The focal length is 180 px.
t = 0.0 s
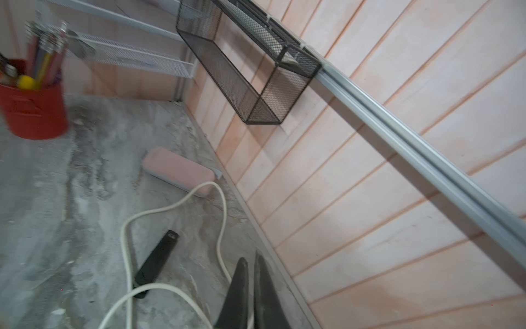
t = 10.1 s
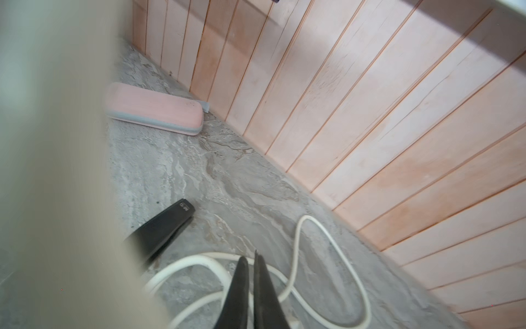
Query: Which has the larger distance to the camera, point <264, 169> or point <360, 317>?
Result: That's point <264, 169>.
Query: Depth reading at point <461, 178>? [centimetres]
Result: Looks like 31.3 cm.
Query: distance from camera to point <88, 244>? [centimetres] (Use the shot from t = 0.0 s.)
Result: About 32.0 cm.
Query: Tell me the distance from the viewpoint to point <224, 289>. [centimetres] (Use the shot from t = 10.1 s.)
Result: It's about 23.6 cm away.
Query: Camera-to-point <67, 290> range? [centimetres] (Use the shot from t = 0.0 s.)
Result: Around 27.6 cm.
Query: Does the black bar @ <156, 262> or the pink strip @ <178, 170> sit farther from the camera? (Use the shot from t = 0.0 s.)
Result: That would be the pink strip.
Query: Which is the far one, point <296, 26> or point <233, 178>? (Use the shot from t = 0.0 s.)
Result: Point <233, 178>, it's more distant.
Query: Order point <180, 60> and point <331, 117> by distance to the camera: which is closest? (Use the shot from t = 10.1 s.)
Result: Point <331, 117>.
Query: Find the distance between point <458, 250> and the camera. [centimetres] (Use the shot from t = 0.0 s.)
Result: Roughly 27.0 cm.
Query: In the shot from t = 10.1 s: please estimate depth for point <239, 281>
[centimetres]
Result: I'd say 7.4 cm.
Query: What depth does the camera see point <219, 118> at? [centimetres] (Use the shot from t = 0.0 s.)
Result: 63.0 cm, roughly.
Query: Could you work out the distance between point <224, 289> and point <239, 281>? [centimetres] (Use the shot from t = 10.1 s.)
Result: My estimate is 19.7 cm.
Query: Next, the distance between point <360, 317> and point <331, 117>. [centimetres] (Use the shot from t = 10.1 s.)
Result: It's about 32.7 cm.
